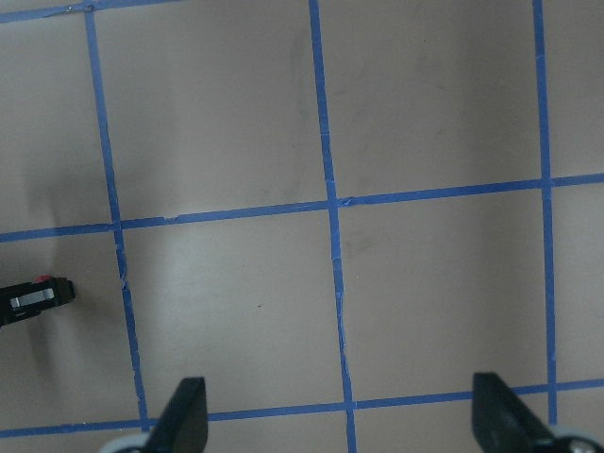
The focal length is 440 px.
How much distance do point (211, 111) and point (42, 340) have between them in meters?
0.329

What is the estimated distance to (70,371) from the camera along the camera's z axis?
1.680ft

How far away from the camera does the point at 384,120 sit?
47.1 centimetres

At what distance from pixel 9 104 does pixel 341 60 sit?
0.363m

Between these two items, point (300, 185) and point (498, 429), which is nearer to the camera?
point (498, 429)

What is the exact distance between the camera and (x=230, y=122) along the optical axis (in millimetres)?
475

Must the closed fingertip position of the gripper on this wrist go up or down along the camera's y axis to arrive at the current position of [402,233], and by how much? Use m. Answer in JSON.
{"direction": "up", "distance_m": 0.052}

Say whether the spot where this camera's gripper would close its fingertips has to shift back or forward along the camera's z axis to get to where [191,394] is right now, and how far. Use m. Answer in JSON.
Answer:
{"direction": "back", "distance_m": 0.029}

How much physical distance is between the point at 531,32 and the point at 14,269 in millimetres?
624

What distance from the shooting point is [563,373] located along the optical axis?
1.648ft

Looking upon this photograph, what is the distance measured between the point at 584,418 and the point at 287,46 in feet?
1.777

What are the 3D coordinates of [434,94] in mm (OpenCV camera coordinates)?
(140, -142, 467)

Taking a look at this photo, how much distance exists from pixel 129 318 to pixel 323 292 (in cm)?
22.4

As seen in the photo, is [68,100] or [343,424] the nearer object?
[68,100]

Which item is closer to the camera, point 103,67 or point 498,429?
point 498,429

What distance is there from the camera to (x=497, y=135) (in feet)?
1.546

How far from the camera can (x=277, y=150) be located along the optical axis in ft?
1.566

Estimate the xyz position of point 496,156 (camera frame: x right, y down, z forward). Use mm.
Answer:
(210, -78, 474)

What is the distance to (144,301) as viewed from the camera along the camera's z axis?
50.0cm

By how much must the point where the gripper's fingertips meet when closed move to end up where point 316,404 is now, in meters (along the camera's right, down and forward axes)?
(0.003, 0.149, 0.352)

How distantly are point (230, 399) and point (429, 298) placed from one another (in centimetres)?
25.9

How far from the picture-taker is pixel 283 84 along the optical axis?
46.9 centimetres

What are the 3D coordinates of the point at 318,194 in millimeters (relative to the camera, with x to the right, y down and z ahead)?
(17, -36, 482)

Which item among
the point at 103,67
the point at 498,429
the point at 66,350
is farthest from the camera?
the point at 66,350

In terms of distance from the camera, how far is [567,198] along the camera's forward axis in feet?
1.568

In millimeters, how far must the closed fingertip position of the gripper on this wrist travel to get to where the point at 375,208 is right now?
339

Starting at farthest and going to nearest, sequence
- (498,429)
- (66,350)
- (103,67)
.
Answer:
(66,350)
(103,67)
(498,429)
